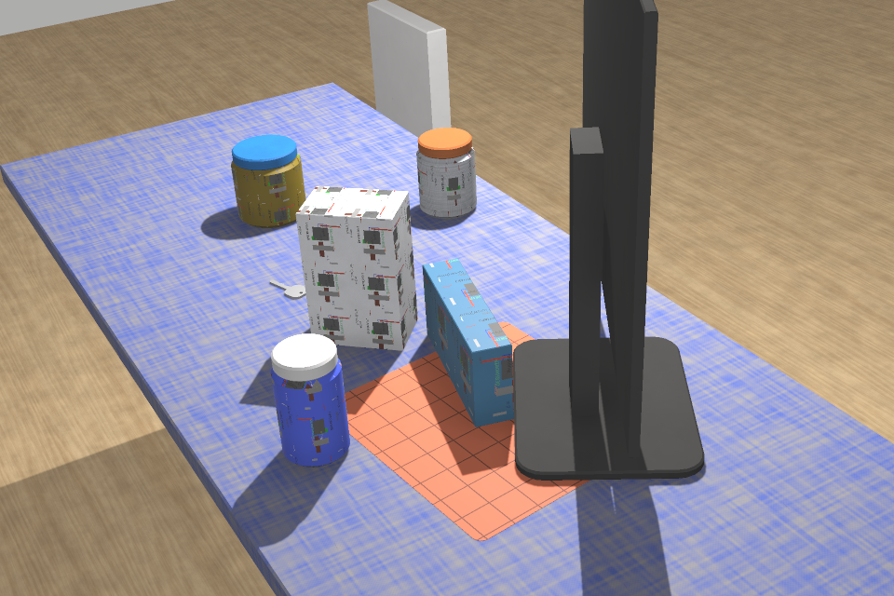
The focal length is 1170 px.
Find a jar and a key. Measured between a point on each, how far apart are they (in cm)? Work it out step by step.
Jar: at (446, 173), depth ≈ 145.8 cm
Key: at (291, 291), depth ≈ 135.5 cm
Offset across the image ≈ 23.1 cm
Depth offset = 145.8 − 135.5 = 10.3 cm
Distance = √(offset across the image² + depth offset²) = √(23.1² + 10.3²) = 25.3 cm
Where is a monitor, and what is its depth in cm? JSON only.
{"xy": [615, 257], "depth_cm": 90.4}
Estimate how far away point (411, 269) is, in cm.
124.8
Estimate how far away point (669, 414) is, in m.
1.10
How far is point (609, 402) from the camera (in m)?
1.13
